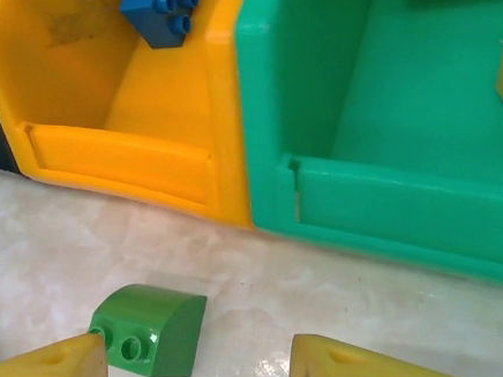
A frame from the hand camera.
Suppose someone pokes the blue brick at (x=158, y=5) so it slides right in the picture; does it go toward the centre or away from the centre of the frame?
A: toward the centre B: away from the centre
A: toward the centre
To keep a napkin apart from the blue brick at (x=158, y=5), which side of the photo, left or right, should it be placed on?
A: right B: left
A: right
